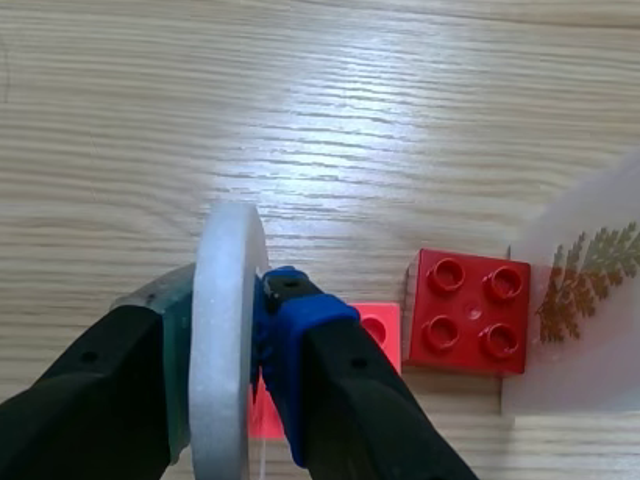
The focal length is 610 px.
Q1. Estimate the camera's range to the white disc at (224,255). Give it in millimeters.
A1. 99

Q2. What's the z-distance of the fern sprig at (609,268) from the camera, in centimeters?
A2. 13.2

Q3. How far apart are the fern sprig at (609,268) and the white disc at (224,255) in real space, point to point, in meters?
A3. 0.085

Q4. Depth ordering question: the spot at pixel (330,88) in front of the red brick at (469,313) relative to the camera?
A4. no

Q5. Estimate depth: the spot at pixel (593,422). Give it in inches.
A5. 7.5

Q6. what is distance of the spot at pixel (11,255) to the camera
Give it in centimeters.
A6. 18.6

